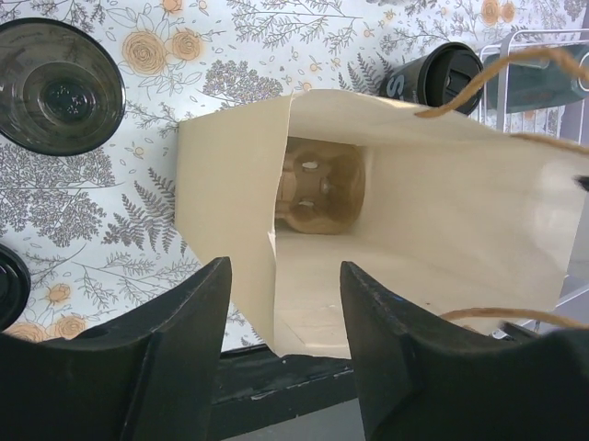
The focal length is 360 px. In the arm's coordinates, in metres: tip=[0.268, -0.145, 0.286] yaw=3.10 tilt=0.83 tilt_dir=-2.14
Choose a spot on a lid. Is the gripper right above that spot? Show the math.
Lid: at (15, 277)
Where the gripper would land: (165, 198)
Error right in the image: about -0.134 m
Error up in the image: about -0.060 m
Image right, in the arm's axes = (cos(yaw), sin(yaw)) = (cos(3.10), sin(3.10)) = (-0.999, 0.042)
Image up, in the arm's axes = (-sin(yaw), cos(yaw)) = (-0.042, -0.999)
Move = error right * image right + error up * image up = -0.134 * (-0.999, 0.042) + (-0.060) * (-0.042, -0.999) = (0.136, 0.054) m
Goal = tip + move = (0.268, -0.145) + (0.136, 0.054) = (0.404, -0.091) m
Length of the move = sqrt(0.136^2 + 0.054^2) = 0.146 m
Lined up (within 0.02 m)? 0.146 >= 0.02, so no
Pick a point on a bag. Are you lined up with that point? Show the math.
Bag: at (467, 222)
Where the gripper would land: (165, 198)
Error right in the image: about 0.199 m
Error up in the image: about -0.008 m
Image right, in the arm's axes = (cos(yaw), sin(yaw)) = (cos(3.10), sin(3.10)) = (-0.999, 0.042)
Image up, in the arm's axes = (-sin(yaw), cos(yaw)) = (-0.042, -0.999)
Move = error right * image right + error up * image up = 0.199 * (-0.999, 0.042) + (-0.008) * (-0.042, -0.999) = (-0.198, 0.016) m
Goal = tip + move = (0.268, -0.145) + (-0.198, 0.016) = (0.070, -0.129) m
Length of the move = sqrt((-0.198)^2 + 0.016^2) = 0.199 m
Lined up (within 0.02 m)? 0.199 >= 0.02, so no
